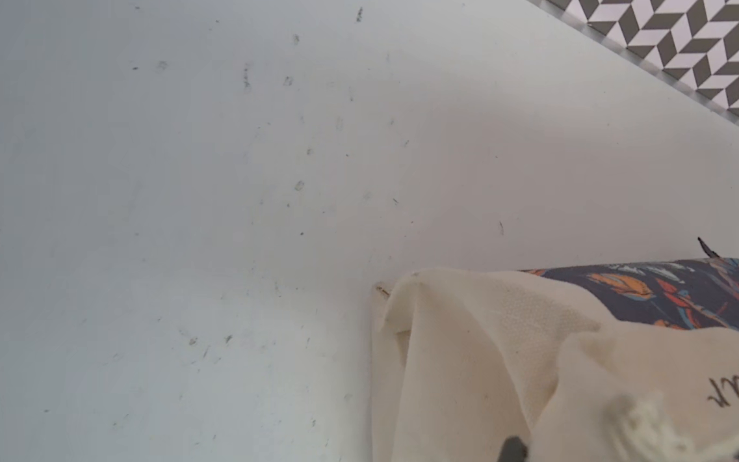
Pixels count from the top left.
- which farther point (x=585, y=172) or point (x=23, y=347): Point (x=585, y=172).
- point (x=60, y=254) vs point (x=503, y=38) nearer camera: Point (x=60, y=254).
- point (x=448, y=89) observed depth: 0.349 meters.
